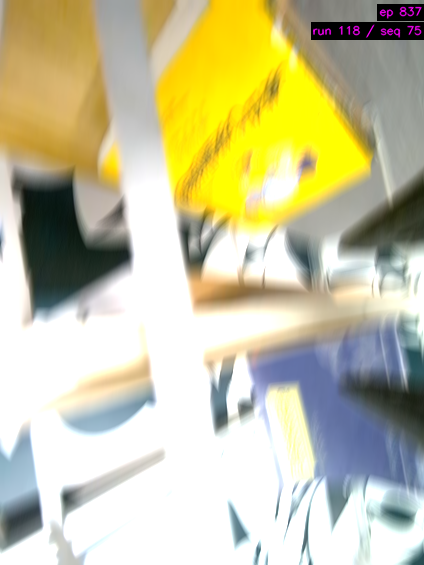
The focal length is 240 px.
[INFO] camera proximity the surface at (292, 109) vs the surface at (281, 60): The surface at (281, 60)
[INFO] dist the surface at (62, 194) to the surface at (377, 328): 36.8 cm
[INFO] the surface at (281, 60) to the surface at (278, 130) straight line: 4.9 cm
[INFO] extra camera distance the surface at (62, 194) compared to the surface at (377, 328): 13.3 cm
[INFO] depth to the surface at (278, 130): 20.5 cm
